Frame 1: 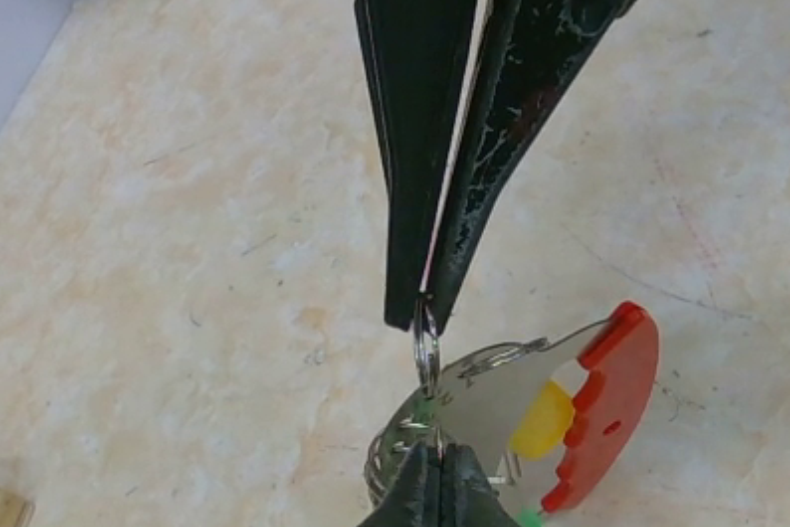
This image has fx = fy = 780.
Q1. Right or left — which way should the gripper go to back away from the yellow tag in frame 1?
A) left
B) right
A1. A

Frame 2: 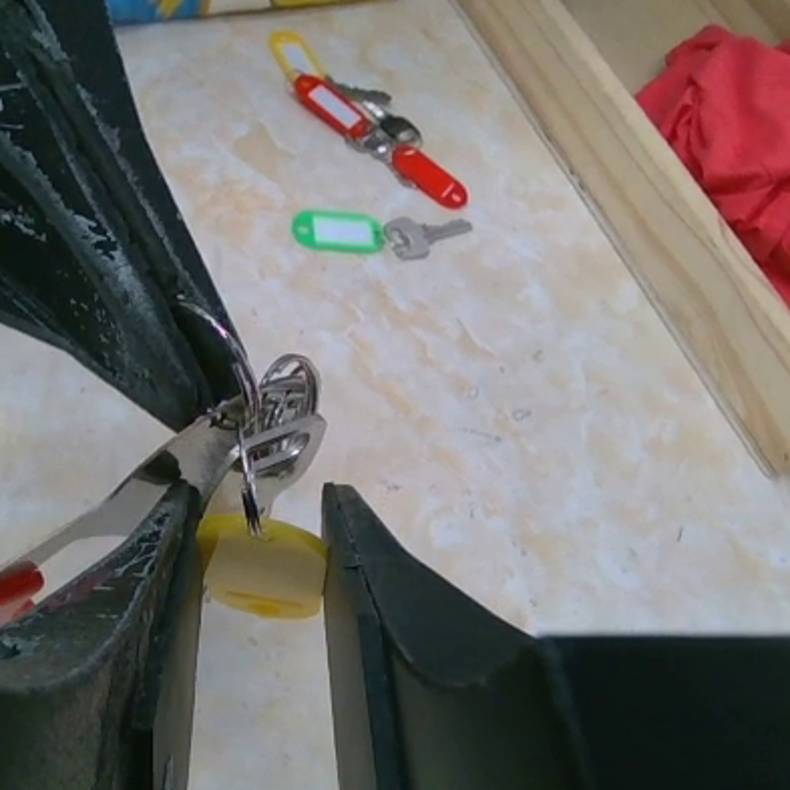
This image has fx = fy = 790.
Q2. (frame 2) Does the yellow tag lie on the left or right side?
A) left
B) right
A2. A

